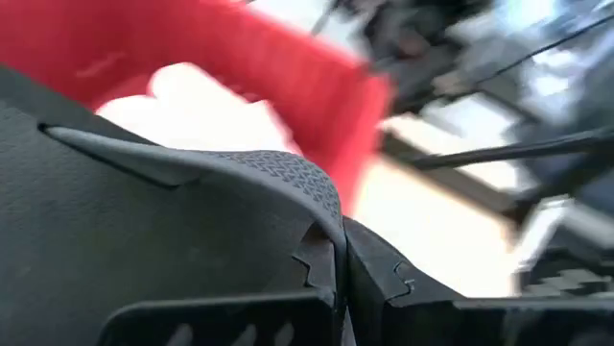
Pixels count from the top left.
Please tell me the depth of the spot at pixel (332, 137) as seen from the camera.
51.1 cm
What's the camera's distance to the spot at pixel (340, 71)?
44.1 cm
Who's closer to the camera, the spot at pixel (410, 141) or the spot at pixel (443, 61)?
the spot at pixel (443, 61)
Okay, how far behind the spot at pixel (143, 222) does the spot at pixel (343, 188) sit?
18.9 cm
